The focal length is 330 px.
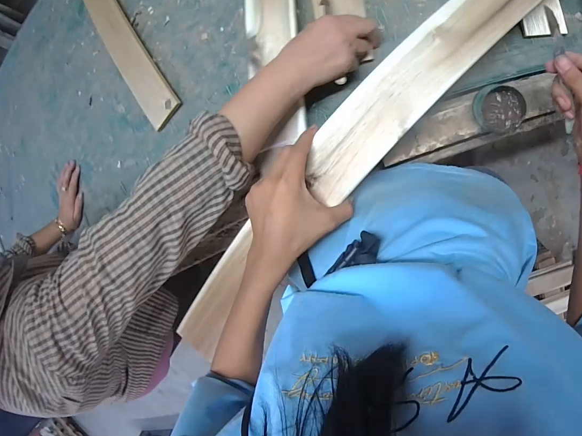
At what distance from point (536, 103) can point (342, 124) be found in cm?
27.4

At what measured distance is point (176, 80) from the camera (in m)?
0.521

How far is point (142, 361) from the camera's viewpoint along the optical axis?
24.85 inches

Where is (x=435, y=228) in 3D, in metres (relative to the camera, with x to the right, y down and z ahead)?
(0.148, 0.010, 0.320)

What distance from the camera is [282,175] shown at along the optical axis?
328mm

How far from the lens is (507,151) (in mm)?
1077

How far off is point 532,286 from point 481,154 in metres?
0.544

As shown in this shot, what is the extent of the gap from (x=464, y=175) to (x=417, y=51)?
0.186 meters

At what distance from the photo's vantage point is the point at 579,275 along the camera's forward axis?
262 mm

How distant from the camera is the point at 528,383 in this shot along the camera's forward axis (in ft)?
0.466

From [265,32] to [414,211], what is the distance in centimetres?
31.4

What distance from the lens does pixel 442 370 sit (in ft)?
0.589

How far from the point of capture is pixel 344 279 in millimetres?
301

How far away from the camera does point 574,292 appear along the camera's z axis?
270 mm

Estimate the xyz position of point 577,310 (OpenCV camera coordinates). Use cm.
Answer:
(31.9, 10.2, 26.1)

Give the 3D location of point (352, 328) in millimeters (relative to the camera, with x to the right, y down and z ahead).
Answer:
(46, 86, 245)

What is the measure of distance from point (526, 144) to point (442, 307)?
118.9 cm
